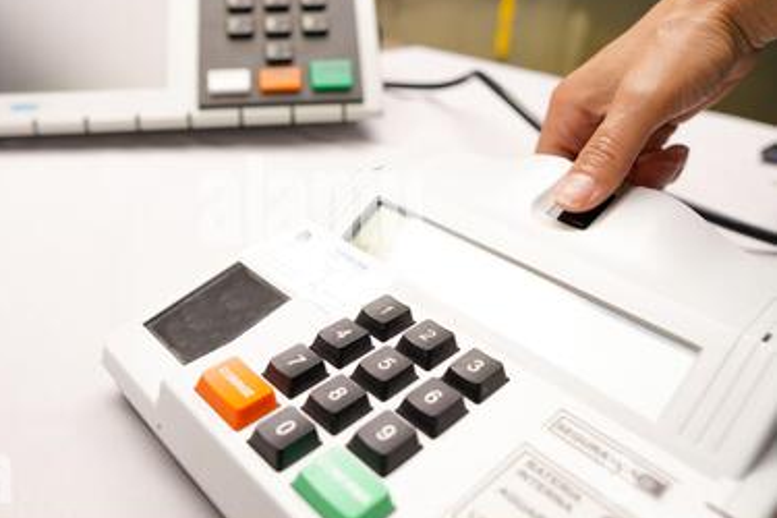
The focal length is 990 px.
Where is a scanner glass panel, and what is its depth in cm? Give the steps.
Location: (533, 311)
Edges: (363, 220), (674, 386)
Size in the image = sqrt((674 - 363)**2 + (386 - 220)**2) = 353 px
Actual size ~ 15.9 cm
Distance = focal length * actual size / size in the image = 990 * 15.9 / 353 = 44.6 cm
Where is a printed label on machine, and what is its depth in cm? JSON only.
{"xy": [537, 498], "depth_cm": 38.4}
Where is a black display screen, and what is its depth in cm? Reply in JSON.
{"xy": [36, 27], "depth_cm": 70.7}
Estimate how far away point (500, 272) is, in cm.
46.6
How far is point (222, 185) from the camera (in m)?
0.659
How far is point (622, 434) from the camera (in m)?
0.404
